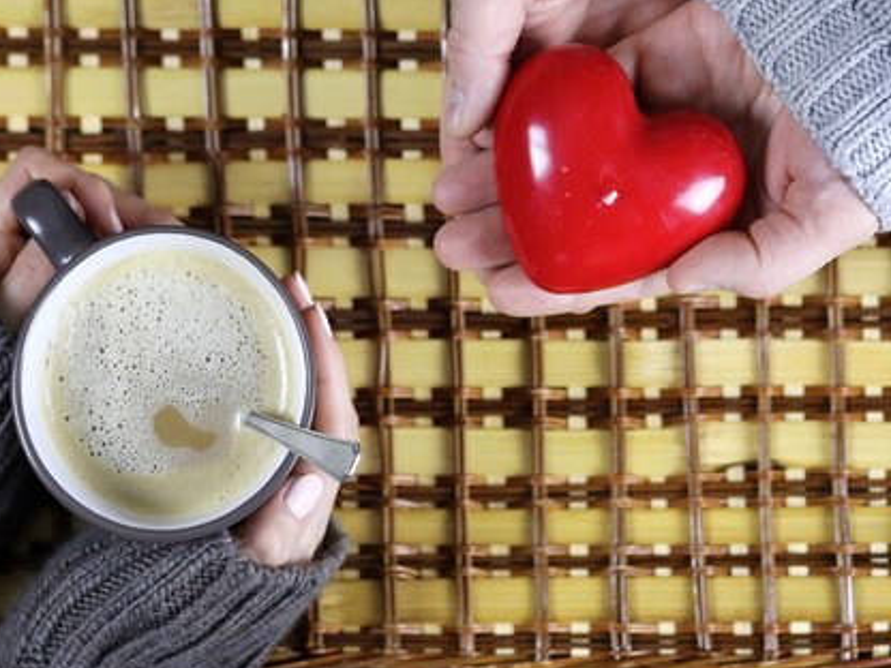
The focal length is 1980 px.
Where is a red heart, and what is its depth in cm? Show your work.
Location: (605, 174)
Endpoints: (497, 114), (714, 232)
Span in the image = √((714 - 497)² + (232 - 114)²) = 247 px
Physical span ≈ 7.8 cm
Distance = focal length × physical span / span in the image = 1980 × 7.8 / 247 = 62.5 cm
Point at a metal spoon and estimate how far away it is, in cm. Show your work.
Location: (309, 444)
Endpoints: (245, 416), (354, 465)
Span in the image = √((354 - 245)² + (465 - 416)²) = 120 px
Physical span ≈ 3.8 cm
Distance = focal length × physical span / span in the image = 1980 × 3.8 / 120 = 62.7 cm
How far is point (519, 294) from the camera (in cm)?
67.4
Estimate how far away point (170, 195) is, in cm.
70.9
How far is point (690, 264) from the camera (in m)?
0.643
